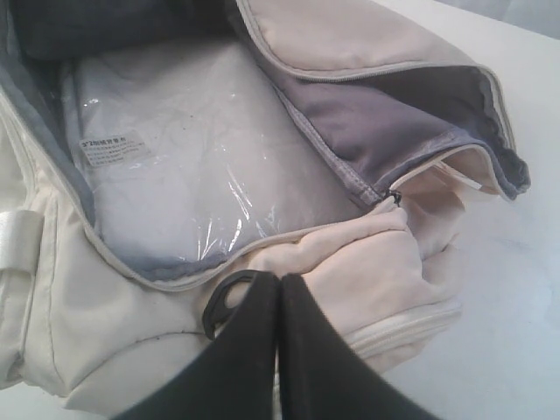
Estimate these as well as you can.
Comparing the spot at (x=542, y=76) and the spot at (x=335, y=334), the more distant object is the spot at (x=542, y=76).
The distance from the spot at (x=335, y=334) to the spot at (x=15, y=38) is thirty-seven centimetres.
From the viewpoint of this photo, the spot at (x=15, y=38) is thirty-four centimetres away.
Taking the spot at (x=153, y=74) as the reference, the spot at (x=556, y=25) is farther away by twenty-one centimetres.
